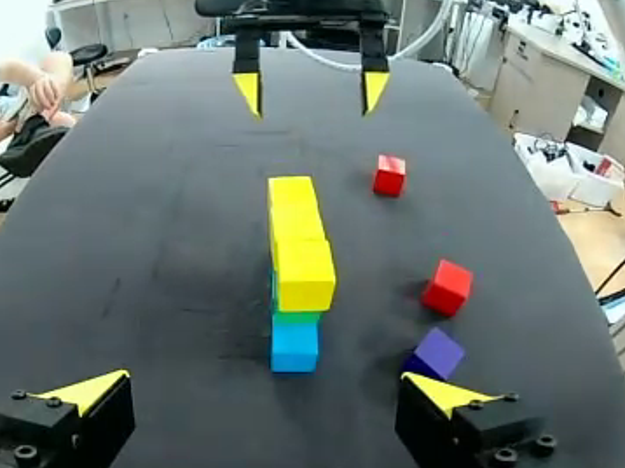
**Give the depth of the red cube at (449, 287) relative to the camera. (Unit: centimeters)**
26.3 centimeters

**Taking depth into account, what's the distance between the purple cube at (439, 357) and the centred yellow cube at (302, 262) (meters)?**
0.121 meters

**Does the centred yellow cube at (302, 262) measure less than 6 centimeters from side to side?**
yes

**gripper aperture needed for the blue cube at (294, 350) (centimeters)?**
3.1 centimeters

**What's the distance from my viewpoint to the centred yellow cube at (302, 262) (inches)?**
8.0 inches

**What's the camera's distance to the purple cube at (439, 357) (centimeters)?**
22.4 centimeters

